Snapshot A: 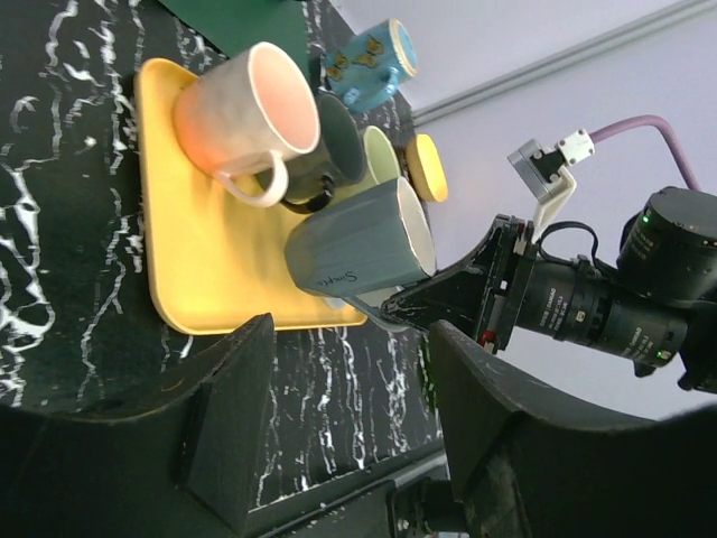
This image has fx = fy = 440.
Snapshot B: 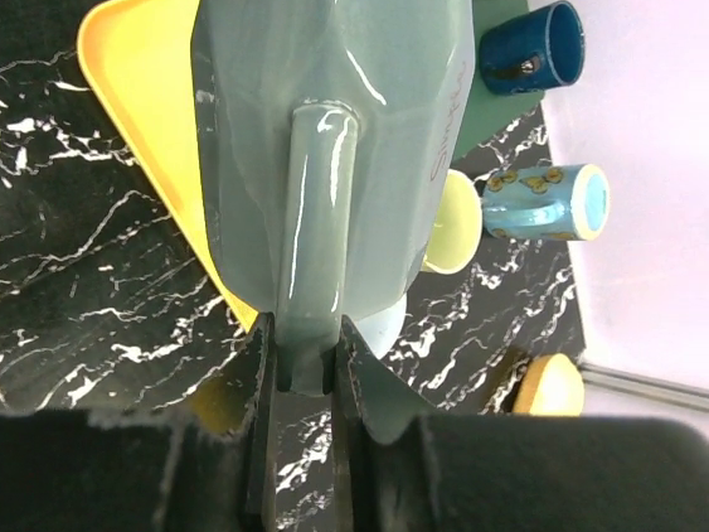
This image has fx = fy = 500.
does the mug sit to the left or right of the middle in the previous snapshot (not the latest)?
left
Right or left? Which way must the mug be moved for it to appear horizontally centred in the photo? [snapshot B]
left
